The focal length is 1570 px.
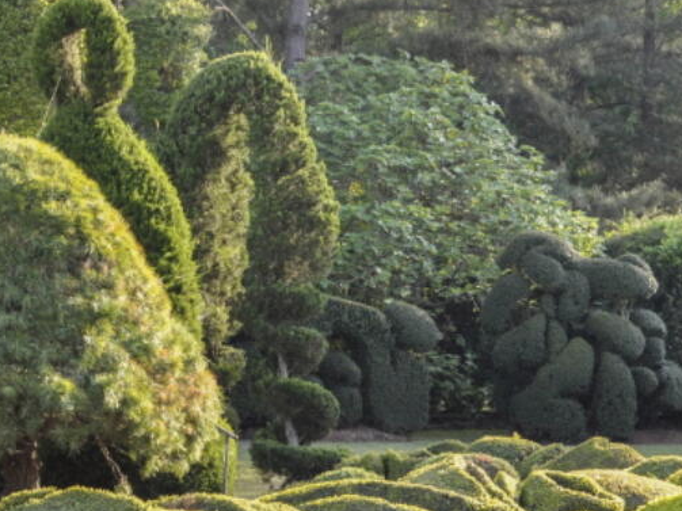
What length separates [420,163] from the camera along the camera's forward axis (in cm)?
2155

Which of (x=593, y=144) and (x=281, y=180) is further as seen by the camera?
(x=593, y=144)

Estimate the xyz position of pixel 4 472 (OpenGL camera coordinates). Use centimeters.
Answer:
(-211, -137, -969)

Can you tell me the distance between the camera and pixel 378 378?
17.8 m

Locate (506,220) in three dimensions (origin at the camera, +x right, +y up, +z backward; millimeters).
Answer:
(2174, 469, -21239)

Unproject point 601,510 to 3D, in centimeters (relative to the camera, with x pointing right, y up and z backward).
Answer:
(150, -149, -939)

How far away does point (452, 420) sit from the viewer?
19.9 m

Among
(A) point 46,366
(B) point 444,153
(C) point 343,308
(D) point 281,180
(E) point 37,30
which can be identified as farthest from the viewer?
(B) point 444,153

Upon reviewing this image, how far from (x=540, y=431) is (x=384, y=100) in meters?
5.97

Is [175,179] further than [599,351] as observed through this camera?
No

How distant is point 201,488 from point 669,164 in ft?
78.2

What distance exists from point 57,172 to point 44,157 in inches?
5.3

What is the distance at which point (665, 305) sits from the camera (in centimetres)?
2122

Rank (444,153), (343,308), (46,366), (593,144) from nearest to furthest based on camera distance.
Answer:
1. (46,366)
2. (343,308)
3. (444,153)
4. (593,144)

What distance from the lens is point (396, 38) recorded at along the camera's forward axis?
98.9 ft

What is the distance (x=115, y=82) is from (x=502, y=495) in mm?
3930

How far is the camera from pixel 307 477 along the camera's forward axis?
12101 millimetres

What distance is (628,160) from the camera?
33.5 meters

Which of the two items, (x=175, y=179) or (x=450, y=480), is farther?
(x=175, y=179)

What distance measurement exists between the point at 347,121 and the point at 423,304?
296 cm

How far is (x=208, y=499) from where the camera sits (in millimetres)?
8217

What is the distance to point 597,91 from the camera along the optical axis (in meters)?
34.1

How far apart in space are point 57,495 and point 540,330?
11.1m
